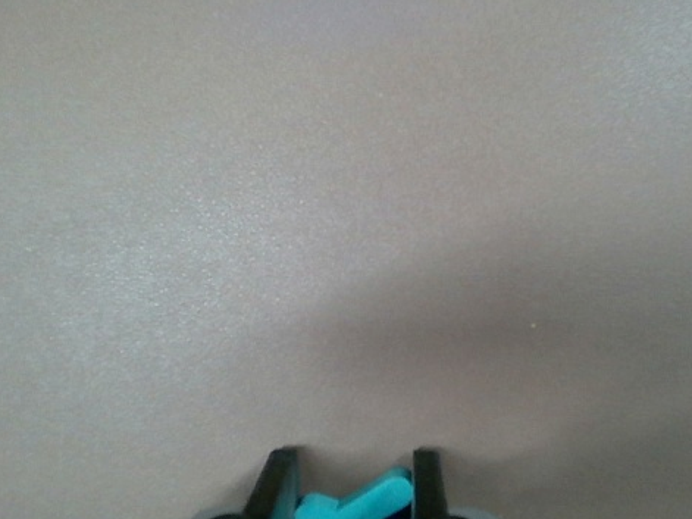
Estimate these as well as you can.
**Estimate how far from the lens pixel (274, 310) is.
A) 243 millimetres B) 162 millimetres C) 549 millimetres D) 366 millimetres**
B

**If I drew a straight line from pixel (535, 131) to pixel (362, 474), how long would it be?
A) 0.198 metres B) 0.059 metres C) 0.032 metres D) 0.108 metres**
D

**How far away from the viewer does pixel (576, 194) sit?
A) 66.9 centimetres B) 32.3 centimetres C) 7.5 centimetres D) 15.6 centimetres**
D

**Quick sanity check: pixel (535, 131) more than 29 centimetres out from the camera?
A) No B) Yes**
A

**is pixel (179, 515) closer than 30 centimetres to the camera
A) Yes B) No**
A

